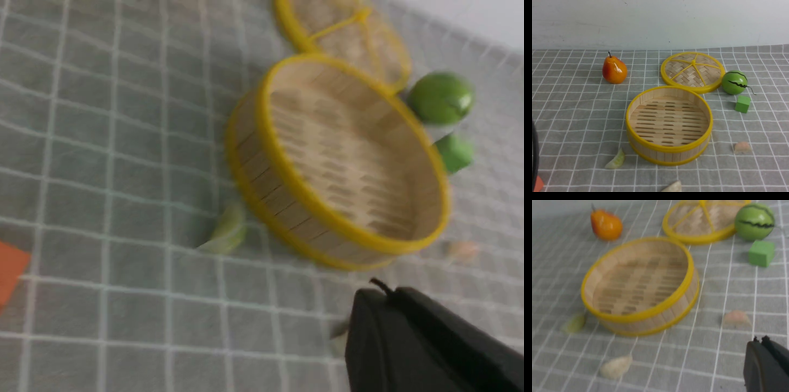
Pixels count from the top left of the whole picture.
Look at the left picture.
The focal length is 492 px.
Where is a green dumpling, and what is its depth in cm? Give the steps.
Position in the image: (227, 232)
Endpoints: (218, 224), (242, 241)
Span in the image = sqrt((242 - 218)^2 + (241 - 224)^2) = 29 px
Real span: about 2.4 cm
Depth = focal length * real span / span in the image = 492 * 2.4 / 29 = 40.7 cm
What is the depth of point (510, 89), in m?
0.716
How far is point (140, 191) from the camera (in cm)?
37.5
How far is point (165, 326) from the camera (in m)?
0.342
